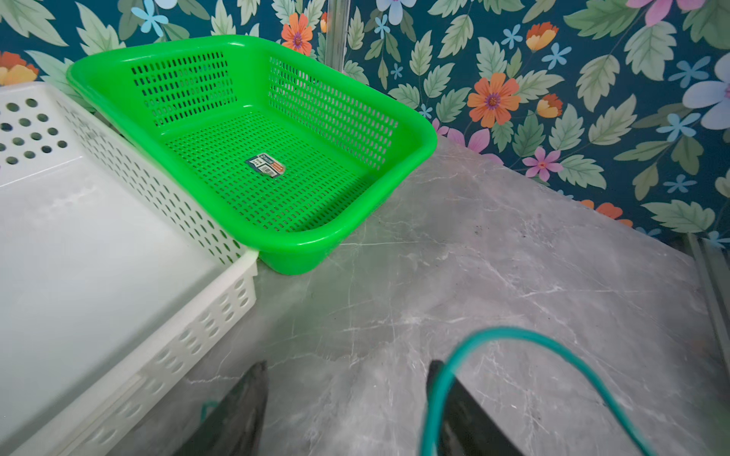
Would a move to the left bring the gripper in line with the small printed label? Write 1 for yes and 0 for no.
1
The gripper needs to line up with the white basket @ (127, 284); what side-to-side move does that take? [cm]
left: 21 centimeters
The white basket — how far ahead of the fingertips along the approach axis? [cm]
approximately 13 centimeters
